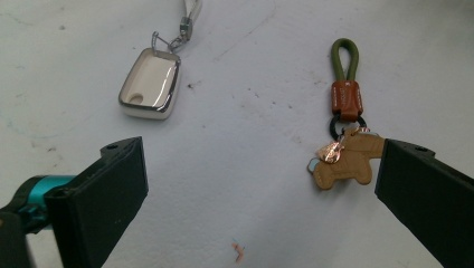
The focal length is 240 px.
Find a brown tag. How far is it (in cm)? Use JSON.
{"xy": [348, 107], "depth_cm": 19.3}
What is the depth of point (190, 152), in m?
0.18
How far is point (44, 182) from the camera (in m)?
0.07
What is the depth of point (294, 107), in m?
0.21
